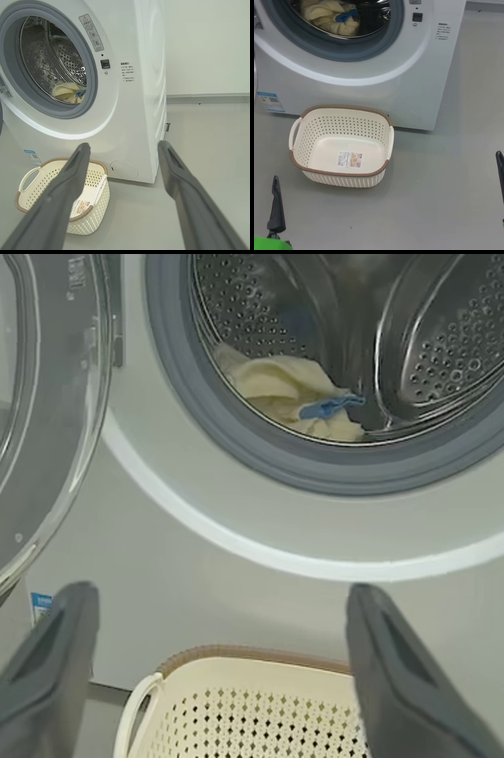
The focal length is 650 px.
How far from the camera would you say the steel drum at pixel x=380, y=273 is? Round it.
Approx. 68 cm
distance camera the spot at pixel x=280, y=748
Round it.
Approx. 63 cm
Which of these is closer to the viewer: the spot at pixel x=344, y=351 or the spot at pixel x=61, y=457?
The spot at pixel x=61, y=457
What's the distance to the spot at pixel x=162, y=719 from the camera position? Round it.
Approx. 57 cm
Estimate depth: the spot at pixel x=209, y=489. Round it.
Approx. 57 cm
